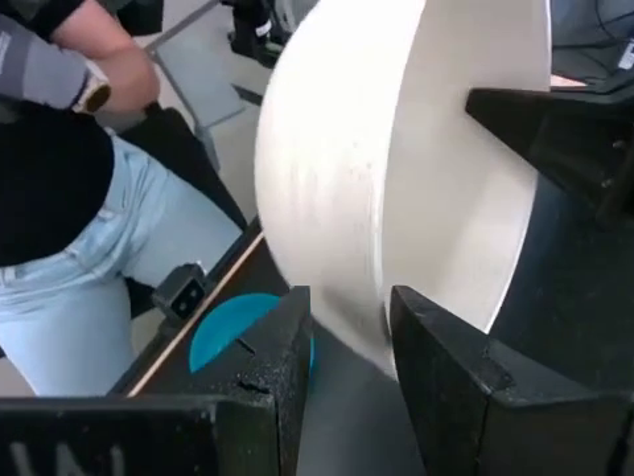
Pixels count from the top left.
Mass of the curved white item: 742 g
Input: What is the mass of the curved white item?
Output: Its mass is 742 g.
Input: After a 0.07 m push forward along its pointing axis, is the end effector still shy of the white bowl located at (400, 173)?
Output: yes
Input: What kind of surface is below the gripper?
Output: It is a dark, flat tabletop with a lighter strip along its edge.
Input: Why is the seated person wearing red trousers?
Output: They aren't red; they're light blue jeans.
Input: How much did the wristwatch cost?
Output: I can't tell that from a photo.
